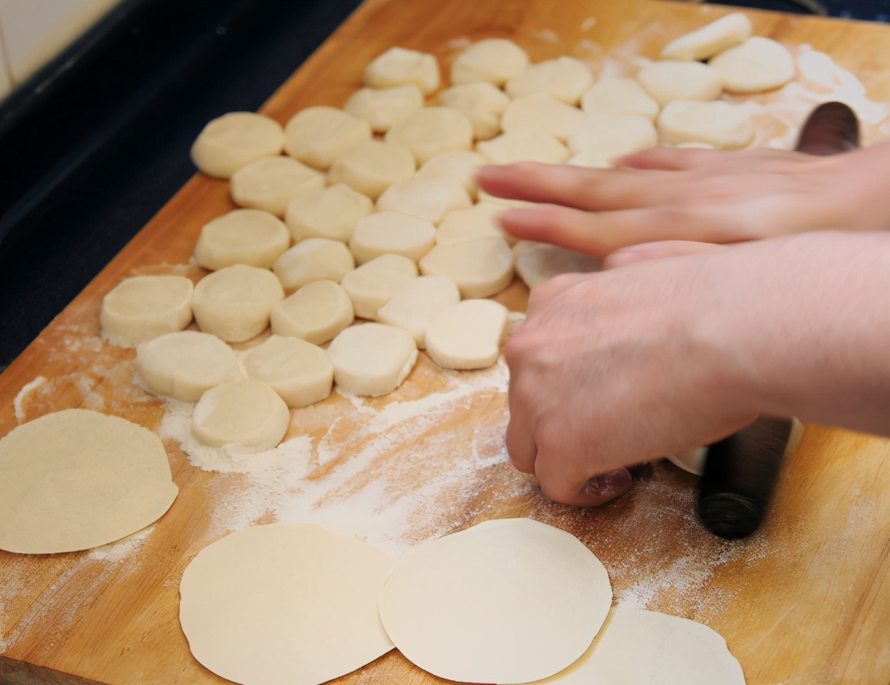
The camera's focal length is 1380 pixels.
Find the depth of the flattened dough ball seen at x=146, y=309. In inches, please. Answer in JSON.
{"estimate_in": 24.2}

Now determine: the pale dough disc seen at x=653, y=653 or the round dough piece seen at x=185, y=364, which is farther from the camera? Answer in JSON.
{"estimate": "round dough piece"}

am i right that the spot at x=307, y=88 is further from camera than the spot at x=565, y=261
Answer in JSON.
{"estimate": true}

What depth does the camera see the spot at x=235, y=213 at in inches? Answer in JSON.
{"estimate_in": 26.1}

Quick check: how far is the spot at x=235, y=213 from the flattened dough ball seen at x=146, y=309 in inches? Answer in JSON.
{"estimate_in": 2.9}

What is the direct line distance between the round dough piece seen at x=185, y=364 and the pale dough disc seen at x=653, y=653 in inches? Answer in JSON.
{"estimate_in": 9.1}

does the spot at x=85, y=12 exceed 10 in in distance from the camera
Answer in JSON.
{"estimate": true}

